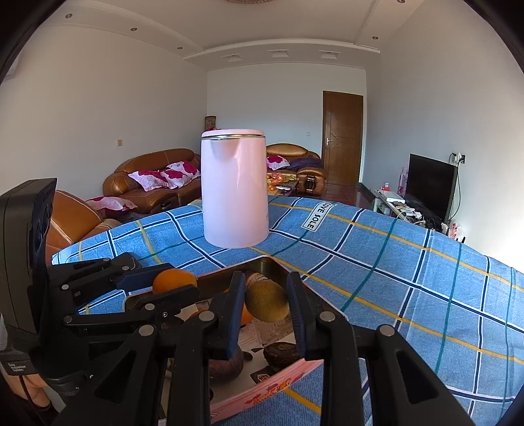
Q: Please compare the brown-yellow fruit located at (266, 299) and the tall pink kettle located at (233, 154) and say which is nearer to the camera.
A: The brown-yellow fruit located at (266, 299) and the tall pink kettle located at (233, 154) differ in depth, and the closer of them is the brown-yellow fruit.
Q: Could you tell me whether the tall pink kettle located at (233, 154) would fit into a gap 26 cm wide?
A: yes
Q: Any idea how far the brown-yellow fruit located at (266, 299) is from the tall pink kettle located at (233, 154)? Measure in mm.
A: distance from the brown-yellow fruit located at (266, 299) to the tall pink kettle located at (233, 154) is roughly 263 mm
